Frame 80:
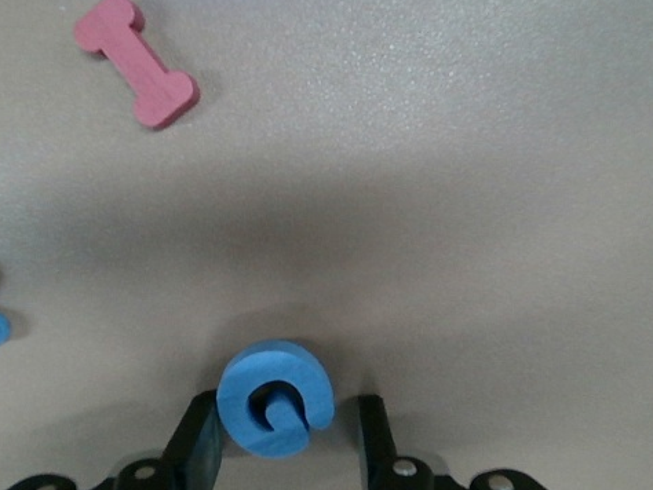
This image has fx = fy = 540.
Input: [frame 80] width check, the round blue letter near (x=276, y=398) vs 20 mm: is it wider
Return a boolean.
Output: true
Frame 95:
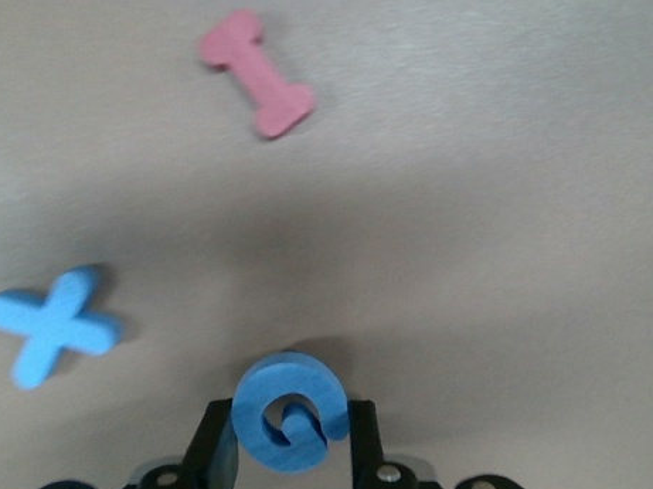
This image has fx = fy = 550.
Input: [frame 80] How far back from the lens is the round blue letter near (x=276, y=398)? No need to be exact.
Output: roughly 141 mm
